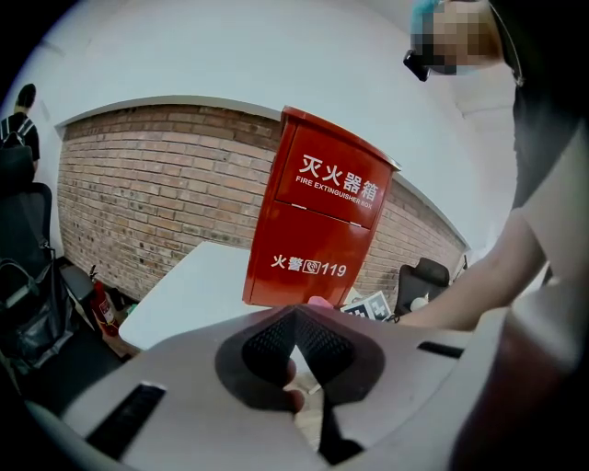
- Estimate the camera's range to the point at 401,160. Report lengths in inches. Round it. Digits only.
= 25
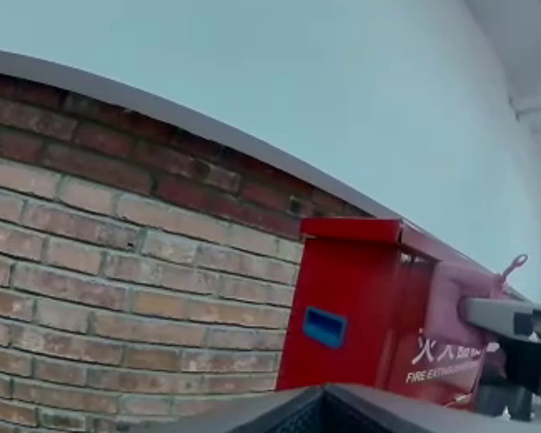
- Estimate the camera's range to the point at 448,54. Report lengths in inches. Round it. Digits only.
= 34
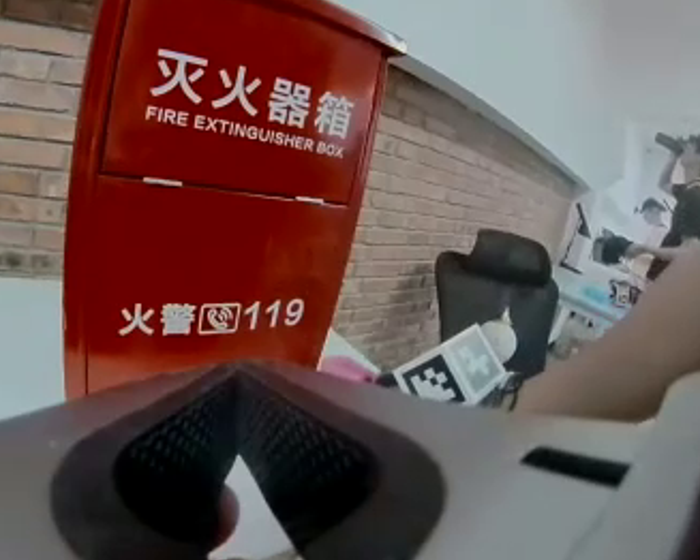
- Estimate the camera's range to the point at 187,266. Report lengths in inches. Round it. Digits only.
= 12
